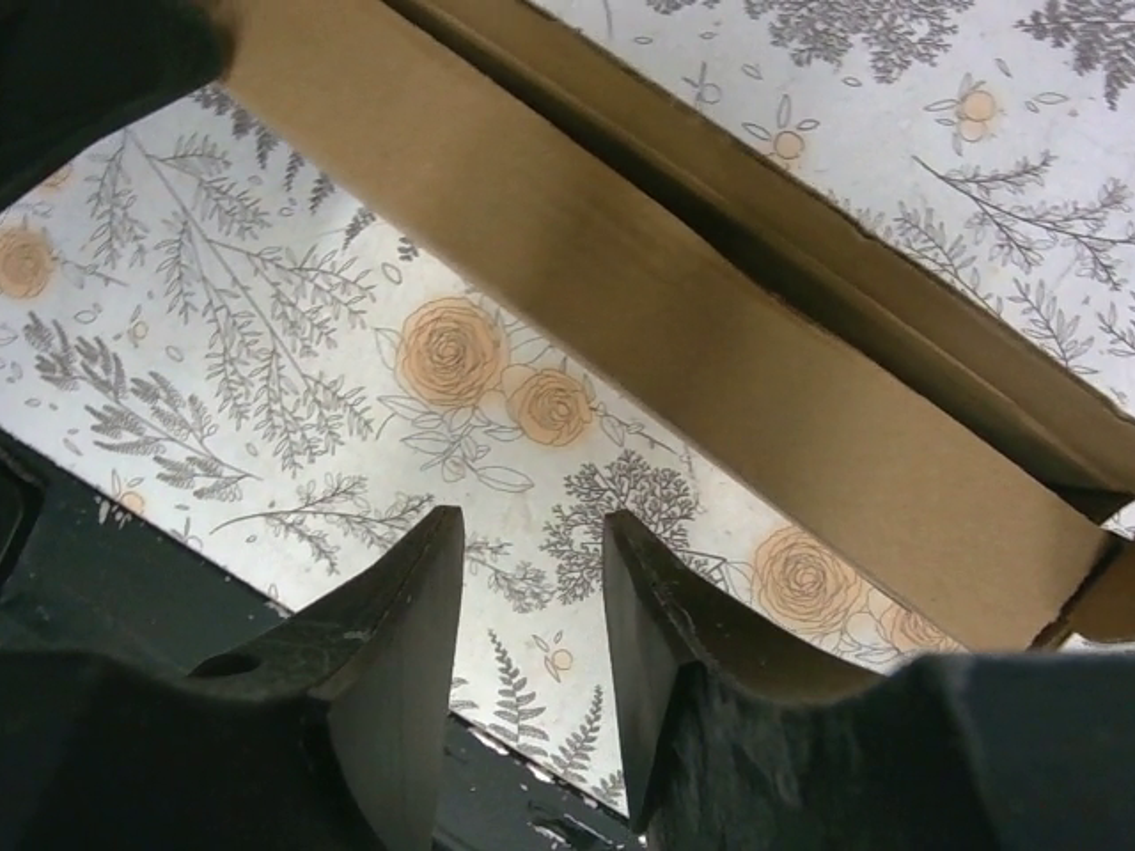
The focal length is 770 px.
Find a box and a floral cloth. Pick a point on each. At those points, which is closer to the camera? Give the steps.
Box: pixel (953, 465), depth ≈ 12.9 cm
Floral cloth: pixel (187, 320), depth ≈ 28.7 cm
Comparison: 12.9 < 28.7
Answer: box
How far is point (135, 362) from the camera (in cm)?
29.0
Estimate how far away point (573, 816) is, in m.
0.276
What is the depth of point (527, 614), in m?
0.275
